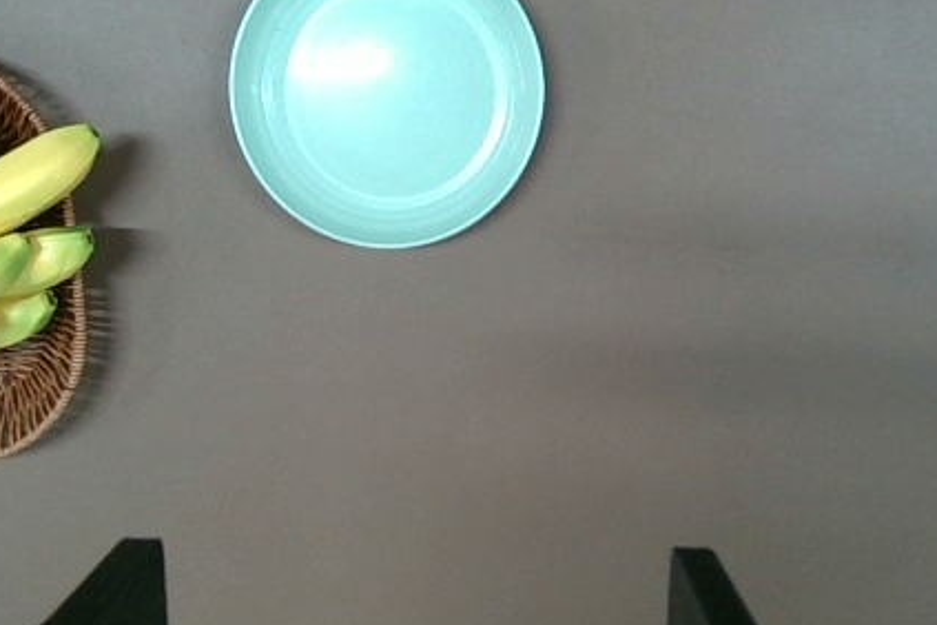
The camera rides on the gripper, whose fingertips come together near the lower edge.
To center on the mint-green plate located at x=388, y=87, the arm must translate left.
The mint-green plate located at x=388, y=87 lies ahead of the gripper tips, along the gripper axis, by 41 centimeters.
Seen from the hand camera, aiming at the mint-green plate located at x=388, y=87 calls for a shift up.
